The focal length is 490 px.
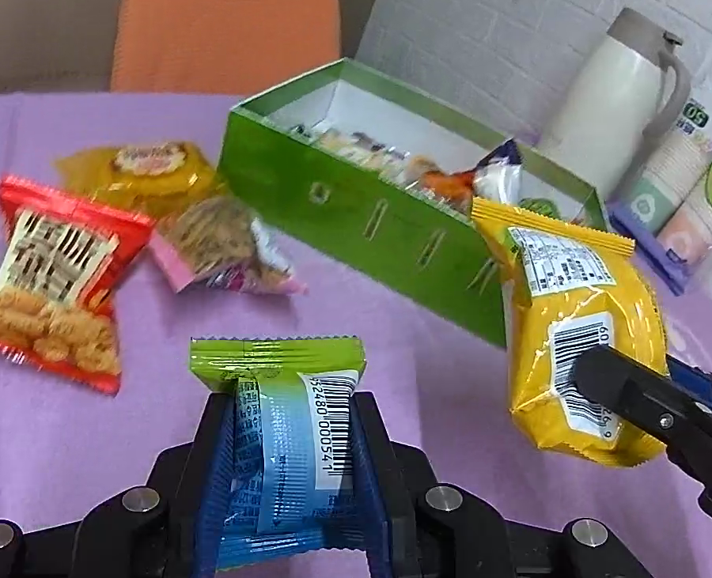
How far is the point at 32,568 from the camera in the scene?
56mm

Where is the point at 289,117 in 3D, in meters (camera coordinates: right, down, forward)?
(-0.052, -0.141, 0.381)

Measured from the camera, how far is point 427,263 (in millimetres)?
293

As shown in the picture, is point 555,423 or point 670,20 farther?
point 670,20

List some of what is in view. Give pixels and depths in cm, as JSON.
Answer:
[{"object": "blue-and-green foil snack packet", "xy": [289, 462], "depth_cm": 10.5}]

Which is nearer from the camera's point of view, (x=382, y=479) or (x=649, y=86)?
(x=382, y=479)

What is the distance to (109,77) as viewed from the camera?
0.67m

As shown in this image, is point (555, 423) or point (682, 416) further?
point (555, 423)

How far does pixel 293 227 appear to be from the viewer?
0.31 metres

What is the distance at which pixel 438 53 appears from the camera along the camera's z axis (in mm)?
908

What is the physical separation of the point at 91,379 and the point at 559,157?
0.60 meters

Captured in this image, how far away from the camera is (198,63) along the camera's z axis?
2.039 ft

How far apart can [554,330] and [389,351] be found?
0.422 feet

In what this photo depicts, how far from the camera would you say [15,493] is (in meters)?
0.14

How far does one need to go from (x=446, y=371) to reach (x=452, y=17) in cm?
83.3

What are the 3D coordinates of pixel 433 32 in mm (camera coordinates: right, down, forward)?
(174, -528, 905)

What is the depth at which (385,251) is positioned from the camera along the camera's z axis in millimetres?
299

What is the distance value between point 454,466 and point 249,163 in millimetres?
215
